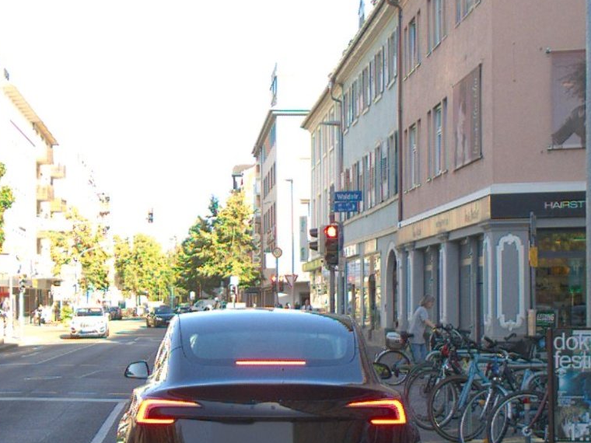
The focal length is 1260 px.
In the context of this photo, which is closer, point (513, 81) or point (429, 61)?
point (513, 81)

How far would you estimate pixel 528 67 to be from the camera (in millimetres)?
28901

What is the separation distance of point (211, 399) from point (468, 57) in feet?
84.1

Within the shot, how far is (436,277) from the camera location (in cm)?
3660

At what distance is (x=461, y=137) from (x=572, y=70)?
13.9 feet

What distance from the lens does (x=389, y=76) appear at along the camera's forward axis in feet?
144

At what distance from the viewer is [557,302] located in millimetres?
32531

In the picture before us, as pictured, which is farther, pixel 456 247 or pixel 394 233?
pixel 394 233

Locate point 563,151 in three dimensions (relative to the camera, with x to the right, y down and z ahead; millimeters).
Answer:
(5990, -1486, 28604)

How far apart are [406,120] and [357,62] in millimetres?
11397

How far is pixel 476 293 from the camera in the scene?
3159 centimetres

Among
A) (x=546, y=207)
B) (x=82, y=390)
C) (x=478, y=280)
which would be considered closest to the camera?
(x=82, y=390)

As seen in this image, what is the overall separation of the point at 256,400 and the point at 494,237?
22482 millimetres

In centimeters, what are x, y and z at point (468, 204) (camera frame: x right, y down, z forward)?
(425, -38, 3120)

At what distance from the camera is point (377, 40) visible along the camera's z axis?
1844 inches

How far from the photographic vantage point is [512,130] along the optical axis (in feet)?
95.0

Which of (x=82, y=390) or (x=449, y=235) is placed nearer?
(x=82, y=390)

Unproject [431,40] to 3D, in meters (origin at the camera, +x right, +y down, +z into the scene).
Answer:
(3.92, -4.99, 36.88)

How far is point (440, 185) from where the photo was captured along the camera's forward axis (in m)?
35.2

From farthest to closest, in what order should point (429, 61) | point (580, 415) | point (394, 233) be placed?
point (394, 233), point (429, 61), point (580, 415)

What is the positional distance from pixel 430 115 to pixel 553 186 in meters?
8.83

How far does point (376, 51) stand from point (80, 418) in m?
32.1

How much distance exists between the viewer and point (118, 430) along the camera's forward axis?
14951mm
